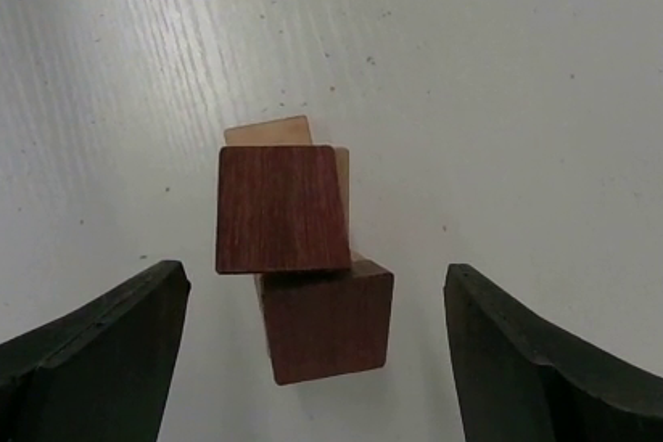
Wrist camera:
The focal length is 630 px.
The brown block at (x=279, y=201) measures 29 mm across.
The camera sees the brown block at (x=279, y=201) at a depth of 151 mm.
